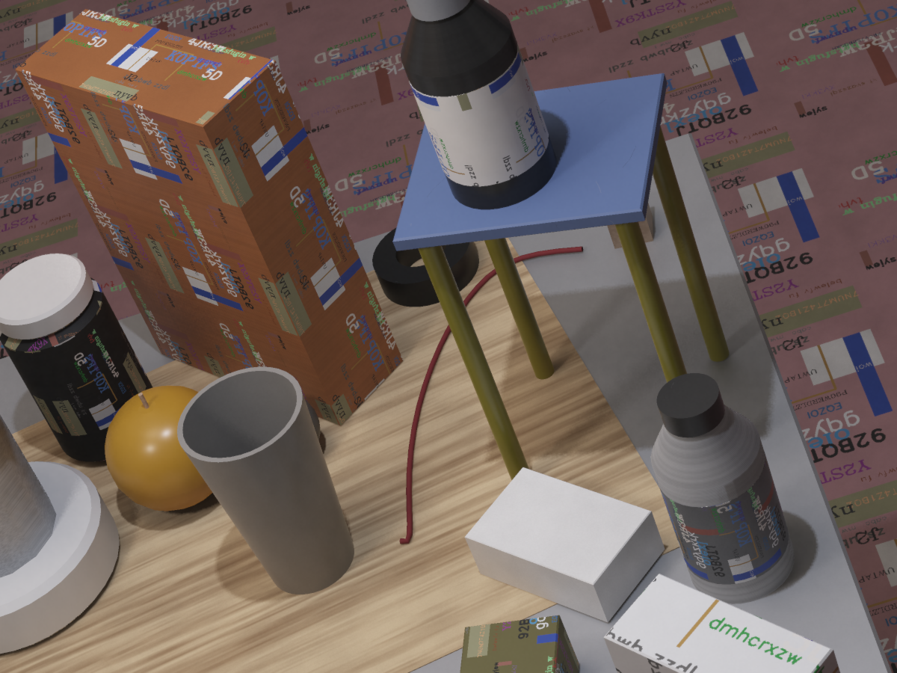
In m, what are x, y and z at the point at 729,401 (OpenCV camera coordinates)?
(0.151, 0.035, 1.287)

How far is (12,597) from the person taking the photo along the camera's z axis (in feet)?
4.229

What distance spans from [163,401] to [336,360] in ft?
0.330

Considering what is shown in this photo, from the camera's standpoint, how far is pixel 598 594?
1183mm

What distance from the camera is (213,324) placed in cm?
138.4

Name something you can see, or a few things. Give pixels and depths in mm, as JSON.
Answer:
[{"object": "block", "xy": [565, 544], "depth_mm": 1203}]

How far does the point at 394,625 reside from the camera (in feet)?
4.065

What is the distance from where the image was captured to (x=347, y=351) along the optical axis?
1.353m

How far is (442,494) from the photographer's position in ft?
4.265

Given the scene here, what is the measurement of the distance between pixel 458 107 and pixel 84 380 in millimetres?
346

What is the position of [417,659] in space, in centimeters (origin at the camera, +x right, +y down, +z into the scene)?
(-1.6, 16.4, 121.7)

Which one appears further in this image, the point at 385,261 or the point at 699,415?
the point at 385,261

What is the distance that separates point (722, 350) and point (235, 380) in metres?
0.269

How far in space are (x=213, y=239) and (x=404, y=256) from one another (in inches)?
6.86

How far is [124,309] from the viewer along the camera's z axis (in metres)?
2.675

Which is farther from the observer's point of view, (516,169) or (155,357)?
(155,357)

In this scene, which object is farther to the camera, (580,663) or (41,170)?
(41,170)

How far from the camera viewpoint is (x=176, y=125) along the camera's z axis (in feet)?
4.078
